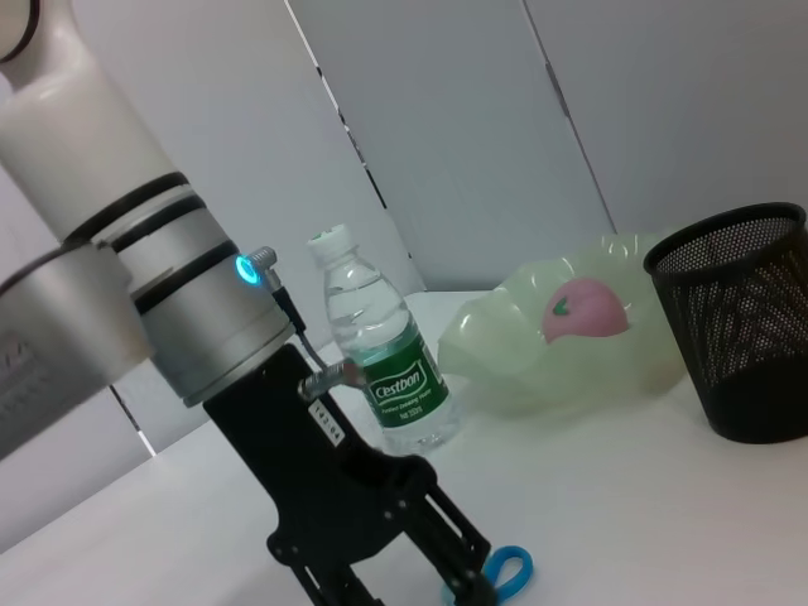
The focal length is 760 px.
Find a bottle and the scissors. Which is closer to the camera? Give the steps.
Bottle: at (374, 327), depth: about 54.5 cm
Scissors: at (503, 558), depth: about 40.3 cm
Comparison: 40.3 < 54.5
Closer to the camera: scissors
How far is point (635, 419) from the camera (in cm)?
48.5
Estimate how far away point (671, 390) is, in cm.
49.9
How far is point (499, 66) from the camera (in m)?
0.69
